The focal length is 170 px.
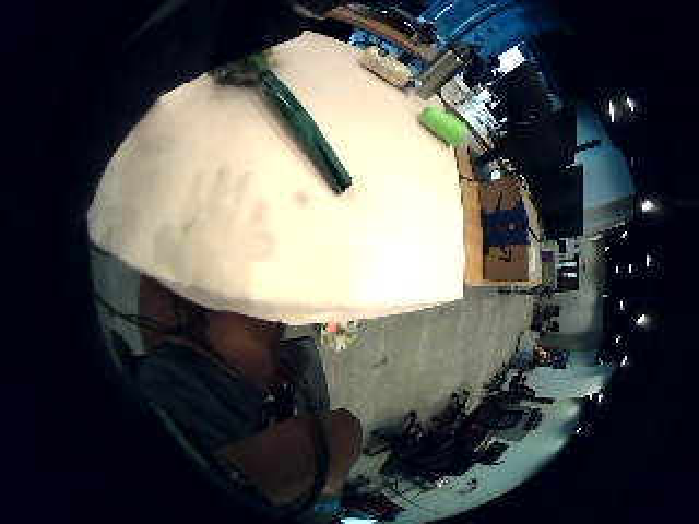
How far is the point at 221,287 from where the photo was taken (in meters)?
0.174

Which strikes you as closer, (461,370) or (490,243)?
(490,243)

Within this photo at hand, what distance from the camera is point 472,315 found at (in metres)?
1.541

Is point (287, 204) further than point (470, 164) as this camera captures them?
No

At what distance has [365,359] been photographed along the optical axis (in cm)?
98.8

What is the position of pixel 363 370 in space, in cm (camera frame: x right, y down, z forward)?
(7.4, 90.9, 97.7)

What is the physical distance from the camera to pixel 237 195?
189mm

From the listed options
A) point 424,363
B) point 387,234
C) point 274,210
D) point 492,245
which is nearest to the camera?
point 274,210

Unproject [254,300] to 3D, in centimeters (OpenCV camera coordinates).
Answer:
(-12.8, 8.0, 19.3)

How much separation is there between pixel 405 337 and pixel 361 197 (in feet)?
4.070

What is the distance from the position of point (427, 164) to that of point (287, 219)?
0.341m

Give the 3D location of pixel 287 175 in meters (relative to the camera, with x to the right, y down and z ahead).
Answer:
(-0.093, -0.089, 0.221)

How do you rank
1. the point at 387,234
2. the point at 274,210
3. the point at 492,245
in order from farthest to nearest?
1. the point at 492,245
2. the point at 387,234
3. the point at 274,210

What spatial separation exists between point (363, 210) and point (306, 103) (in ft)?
0.708

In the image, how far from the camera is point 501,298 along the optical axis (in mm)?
1882

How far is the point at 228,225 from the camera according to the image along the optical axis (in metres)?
0.183

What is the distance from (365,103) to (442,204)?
29.0 centimetres

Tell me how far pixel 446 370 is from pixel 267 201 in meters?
2.162

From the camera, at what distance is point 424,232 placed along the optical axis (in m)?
0.338

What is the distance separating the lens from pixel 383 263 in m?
0.285

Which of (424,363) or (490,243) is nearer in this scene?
(490,243)

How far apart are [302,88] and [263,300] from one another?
35.8 cm

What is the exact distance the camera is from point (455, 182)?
1.382ft
